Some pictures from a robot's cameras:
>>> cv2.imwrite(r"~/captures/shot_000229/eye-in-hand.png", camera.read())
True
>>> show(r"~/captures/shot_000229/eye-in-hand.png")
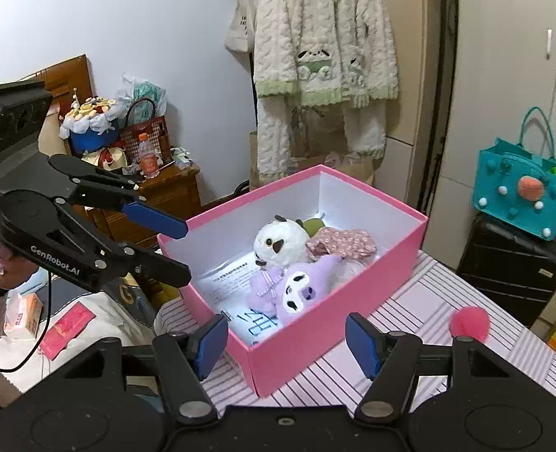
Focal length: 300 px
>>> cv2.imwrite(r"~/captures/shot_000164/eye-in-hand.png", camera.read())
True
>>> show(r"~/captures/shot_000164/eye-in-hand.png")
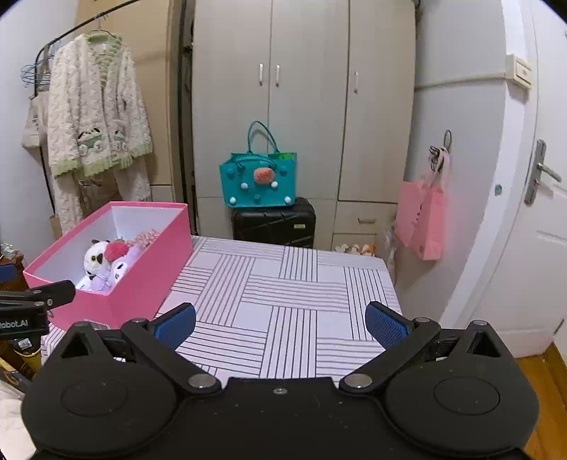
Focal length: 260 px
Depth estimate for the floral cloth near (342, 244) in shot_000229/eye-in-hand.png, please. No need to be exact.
39 cm
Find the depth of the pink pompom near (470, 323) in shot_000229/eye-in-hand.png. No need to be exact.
31 cm
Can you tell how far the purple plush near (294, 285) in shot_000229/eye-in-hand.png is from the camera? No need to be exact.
34 cm
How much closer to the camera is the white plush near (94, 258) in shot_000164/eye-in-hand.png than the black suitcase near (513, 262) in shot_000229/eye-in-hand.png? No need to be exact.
32 cm
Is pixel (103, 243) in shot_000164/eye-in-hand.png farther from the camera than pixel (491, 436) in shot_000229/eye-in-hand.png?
yes
